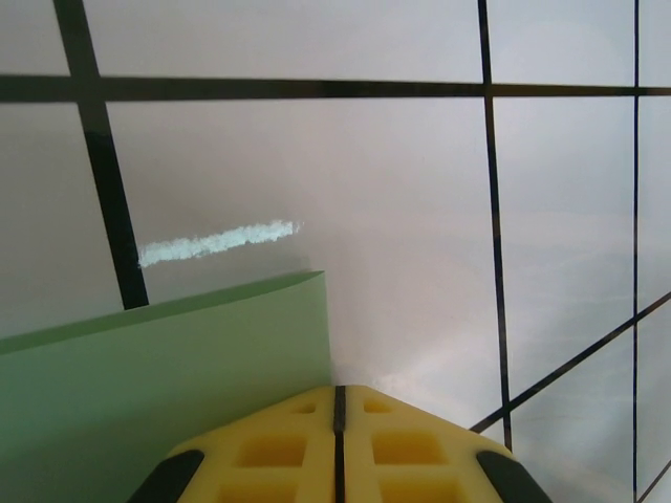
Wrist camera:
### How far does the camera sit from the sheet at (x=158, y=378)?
7.1 cm.

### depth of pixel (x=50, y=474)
6.4 cm.

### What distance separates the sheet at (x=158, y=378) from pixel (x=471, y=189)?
9.2 cm.

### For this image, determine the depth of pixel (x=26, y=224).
6.1 cm.

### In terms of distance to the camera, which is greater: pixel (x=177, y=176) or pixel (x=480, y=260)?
Pixel (x=480, y=260).

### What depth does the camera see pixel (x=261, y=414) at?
7.6 cm.

